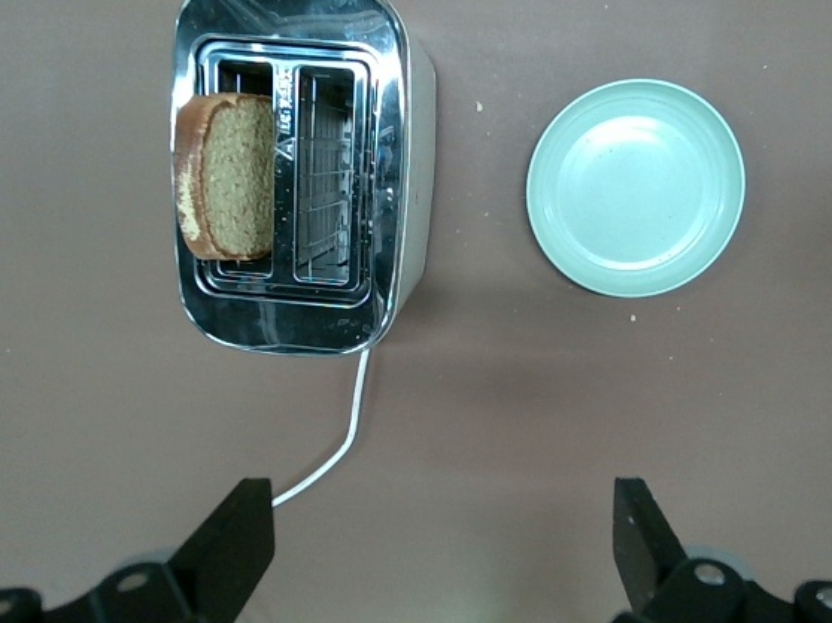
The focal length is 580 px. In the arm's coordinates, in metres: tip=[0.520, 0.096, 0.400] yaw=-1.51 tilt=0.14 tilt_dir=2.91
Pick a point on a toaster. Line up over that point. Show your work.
Toaster: pixel (298, 161)
Going straight down, the gripper lands at: (488, 243)
Error right in the picture ≈ -0.117 m
Error up in the picture ≈ 0.086 m
Picture right, in the arm's axes = (cos(yaw), sin(yaw)) = (cos(-1.51), sin(-1.51)) = (0.061, -0.998)
Picture up, in the arm's axes = (-sin(yaw), cos(yaw)) = (0.998, 0.061)
Move = error right × picture right + error up × picture up = -0.117 × (0.061, -0.998) + 0.086 × (0.998, 0.061) = (0.079, 0.122) m
Target = tip + move = (0.520, 0.096) + (0.079, 0.122) = (0.599, 0.218) m
Distance to move = √(0.079² + 0.122²) = 0.145 m
Lined up before the move (within 0.02 m)? 0.145 ≥ 0.02, so no
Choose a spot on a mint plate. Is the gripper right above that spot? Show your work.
Mint plate: pixel (637, 187)
Going straight down, the gripper lands at: (488, 243)
Error right in the picture ≈ 0.140 m
Error up in the picture ≈ 0.053 m
Picture right, in the arm's axes = (cos(yaw), sin(yaw)) = (cos(-1.51), sin(-1.51)) = (0.061, -0.998)
Picture up, in the arm's axes = (-sin(yaw), cos(yaw)) = (0.998, 0.061)
Move = error right × picture right + error up × picture up = 0.140 × (0.061, -0.998) + 0.053 × (0.998, 0.061) = (0.061, -0.136) m
Target = tip + move = (0.520, 0.096) + (0.061, -0.136) = (0.581, -0.040) m
Distance to move = √(0.061² + (-0.136)²) = 0.149 m
Lined up (within 0.02 m)? 0.149 ≥ 0.02, so no
